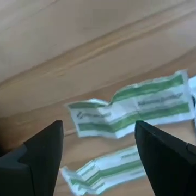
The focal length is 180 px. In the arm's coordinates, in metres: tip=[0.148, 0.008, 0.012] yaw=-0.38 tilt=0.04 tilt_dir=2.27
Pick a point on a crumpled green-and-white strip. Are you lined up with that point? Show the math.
Crumpled green-and-white strip: at (132, 109)
Where the gripper would land: (99, 117)
Offset right in the image ~ 0.022 m
Offset up in the image ~ 0.007 m
Image right, in the arm's axes = (cos(yaw), sin(yaw)) = (cos(-0.38), sin(-0.38)) = (0.929, -0.371)
Image up, in the arm's axes = (-sin(yaw), cos(yaw)) = (0.371, 0.929)
Move = offset right * image right + offset up * image up = 0.022 * (0.929, -0.371) + 0.007 * (0.371, 0.929) = (0.023, -0.002) m
New position = tip + move = (0.148, 0.008) + (0.023, -0.002) = (0.171, 0.006) m
Distance to move = sqrt(0.023**2 + (-0.002)**2) = 0.023 m
Lined up (within 0.02 m)? 0.023 >= 0.02, so no
